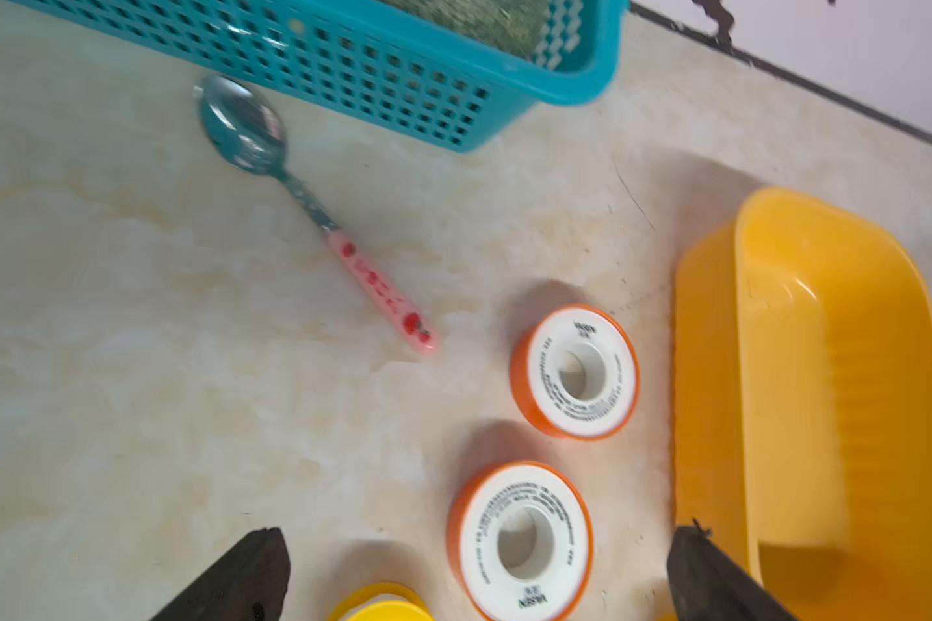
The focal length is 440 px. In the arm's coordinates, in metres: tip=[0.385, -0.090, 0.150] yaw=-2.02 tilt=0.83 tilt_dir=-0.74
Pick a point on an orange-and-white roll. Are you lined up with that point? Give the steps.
Orange-and-white roll: pixel (522, 545)
Spot straight below the gripper: (385, 506)
Error right in the image ≈ 0.073 m
Error up in the image ≈ -0.019 m
Image right, in the arm's axes = (cos(yaw), sin(yaw)) = (cos(-2.02), sin(-2.02)) = (-0.434, -0.901)
Image up, in the arm's axes = (-sin(yaw), cos(yaw)) = (0.901, -0.434)
Move = error right * image right + error up * image up = 0.073 * (-0.434, -0.901) + (-0.019) * (0.901, -0.434) = (-0.049, -0.058) m
Target = tip + move = (0.385, -0.090) + (-0.049, -0.058) = (0.336, -0.148) m
Distance to move = sqrt((-0.049)^2 + (-0.058)^2) = 0.076 m
Lined up (within 0.02 m)? 0.076 >= 0.02, so no
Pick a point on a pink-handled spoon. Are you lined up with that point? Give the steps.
Pink-handled spoon: pixel (312, 205)
Spot straight below the gripper: (385, 506)
Error right in the image ≈ -0.048 m
Error up in the image ≈ 0.141 m
Image right, in the arm's axes = (cos(yaw), sin(yaw)) = (cos(-2.02), sin(-2.02)) = (-0.434, -0.901)
Image up, in the arm's axes = (-sin(yaw), cos(yaw)) = (0.901, -0.434)
Move = error right * image right + error up * image up = -0.048 * (-0.434, -0.901) + 0.141 * (0.901, -0.434) = (0.148, -0.018) m
Target = tip + move = (0.385, -0.090) + (0.148, -0.018) = (0.533, -0.108) m
Distance to move = sqrt(0.148^2 + (-0.018)^2) = 0.149 m
Lined up (within 0.02 m)? 0.149 >= 0.02, so no
